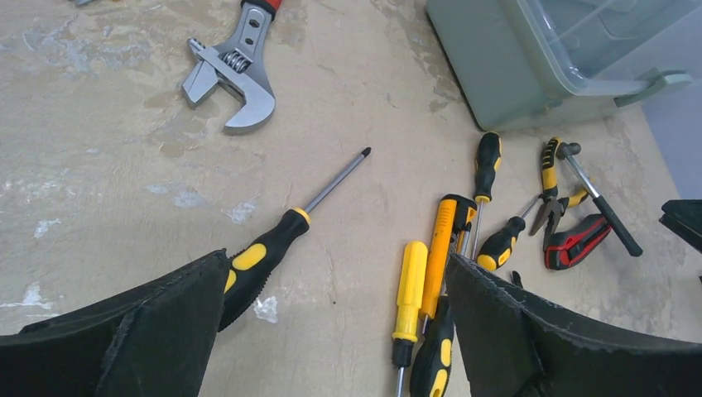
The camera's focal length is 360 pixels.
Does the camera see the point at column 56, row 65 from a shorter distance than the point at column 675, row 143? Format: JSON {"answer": true}
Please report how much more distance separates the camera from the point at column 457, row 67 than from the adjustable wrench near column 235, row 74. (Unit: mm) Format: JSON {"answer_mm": 145}
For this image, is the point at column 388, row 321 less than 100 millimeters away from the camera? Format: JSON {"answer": false}
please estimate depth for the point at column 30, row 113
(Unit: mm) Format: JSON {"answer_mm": 207}
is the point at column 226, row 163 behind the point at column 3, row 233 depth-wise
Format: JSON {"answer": true}
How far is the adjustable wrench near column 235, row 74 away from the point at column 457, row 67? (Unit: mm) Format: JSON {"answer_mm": 261}
